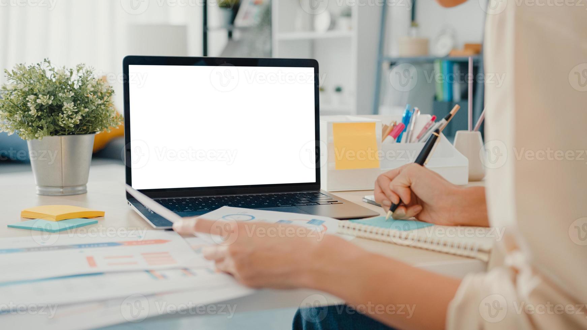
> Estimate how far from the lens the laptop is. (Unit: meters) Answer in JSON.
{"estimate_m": 1.25}
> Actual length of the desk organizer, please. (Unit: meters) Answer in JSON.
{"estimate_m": 0.25}
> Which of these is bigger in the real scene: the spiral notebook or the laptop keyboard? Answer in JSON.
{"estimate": "laptop keyboard"}
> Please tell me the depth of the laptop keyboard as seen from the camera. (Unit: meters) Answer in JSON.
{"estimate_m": 1.19}
